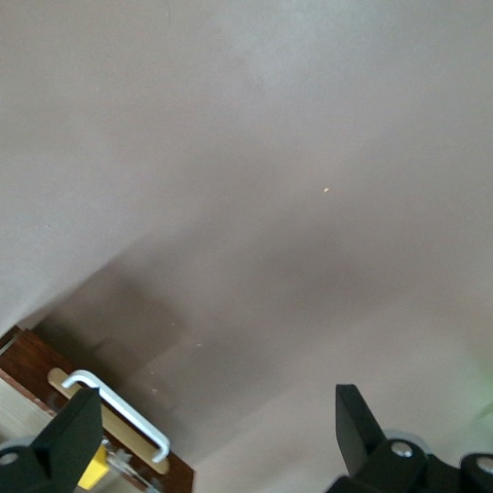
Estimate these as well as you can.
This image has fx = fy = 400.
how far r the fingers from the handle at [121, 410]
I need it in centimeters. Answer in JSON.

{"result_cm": 40.2}

